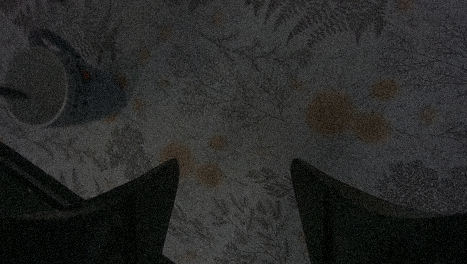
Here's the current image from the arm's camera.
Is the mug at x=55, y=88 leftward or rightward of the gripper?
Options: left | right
left
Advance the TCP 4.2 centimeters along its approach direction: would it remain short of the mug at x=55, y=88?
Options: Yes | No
Yes
